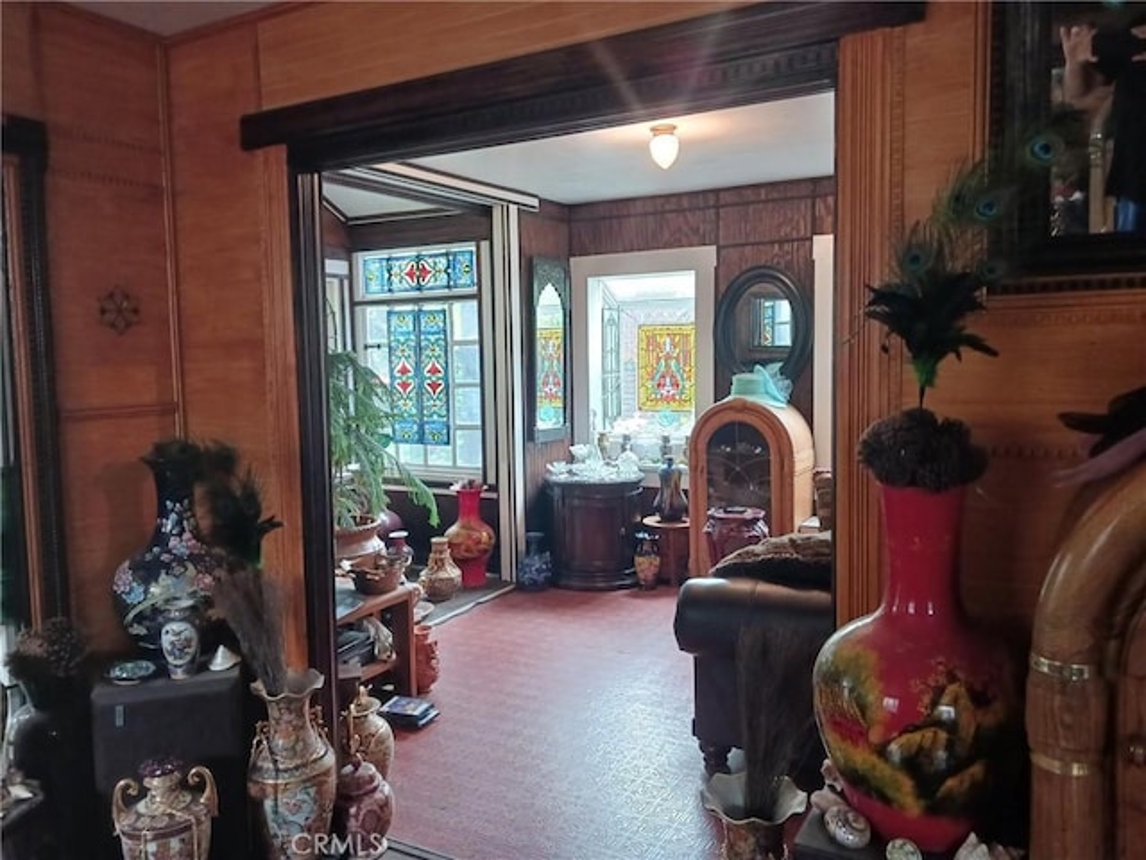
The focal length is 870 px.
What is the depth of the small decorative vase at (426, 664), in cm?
380.7
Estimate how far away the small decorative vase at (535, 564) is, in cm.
551.2
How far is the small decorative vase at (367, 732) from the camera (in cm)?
271.3
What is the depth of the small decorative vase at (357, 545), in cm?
345.1
